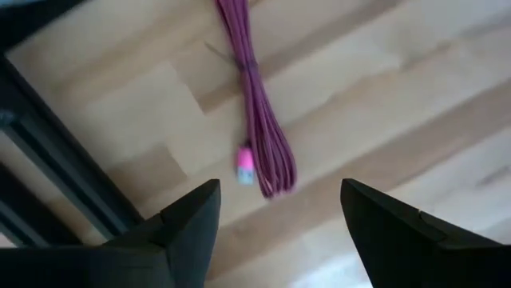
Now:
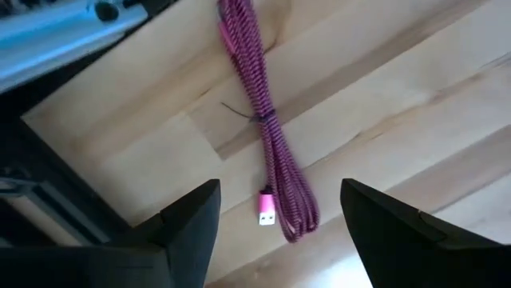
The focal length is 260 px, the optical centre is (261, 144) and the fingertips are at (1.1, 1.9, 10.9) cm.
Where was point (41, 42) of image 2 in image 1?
out of view
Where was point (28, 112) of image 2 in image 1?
[12, 49]
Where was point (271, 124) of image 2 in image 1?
[253, 75]
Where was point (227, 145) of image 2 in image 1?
[209, 95]
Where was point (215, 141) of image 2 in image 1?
[197, 91]
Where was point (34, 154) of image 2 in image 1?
[15, 89]
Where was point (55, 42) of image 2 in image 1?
out of view
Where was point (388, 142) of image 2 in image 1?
[362, 105]
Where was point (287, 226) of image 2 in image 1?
[266, 186]
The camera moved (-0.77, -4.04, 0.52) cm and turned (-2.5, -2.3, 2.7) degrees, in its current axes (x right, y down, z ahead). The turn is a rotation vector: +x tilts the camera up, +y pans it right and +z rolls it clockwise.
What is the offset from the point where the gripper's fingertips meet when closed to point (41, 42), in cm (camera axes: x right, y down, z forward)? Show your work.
In image 1: out of view, so can't triangulate
Estimated depth ≈ 10.9 cm
Right of the camera ≈ -9.4 cm
Down from the camera ≈ -4.3 cm
From the fingertips = (right, down, depth) - fingertips = (-9.4, -4.3, 10.9) - (1.1, 1.9, 10.9) = (-10.5, -6.2, 0.0) cm
Between the fingers? no
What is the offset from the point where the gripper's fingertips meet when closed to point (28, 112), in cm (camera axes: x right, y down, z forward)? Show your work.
In image 1: (12, 49)
Lens distortion: small
With the camera's turn undone = (12, 49) rotated by (2.5, 2.3, -2.7) degrees = (23, 51)
Parallax in y = 51 - 112 = -61 px
Pixels from centre = 51 - 144 = -93 px
Depth = (focal length · move down - pixels from centre · move ahead) / parallax = (260 · (-4.04) - (-93) · 0.52) / (-61) = (-1050.4 - (-48.36)) / (-61) = -1002.04 / (-61) = 16.4 cm
Right of the camera ≈ -15.0 cm
Down from the camera ≈ -2.0 cm
From the fingertips = (right, down, depth) - fingertips = (-15.0, -2.0, 16.4) - (1.1, 1.9, 10.9) = (-16.1, -3.9, 5.5) cm
Between the fingers? no
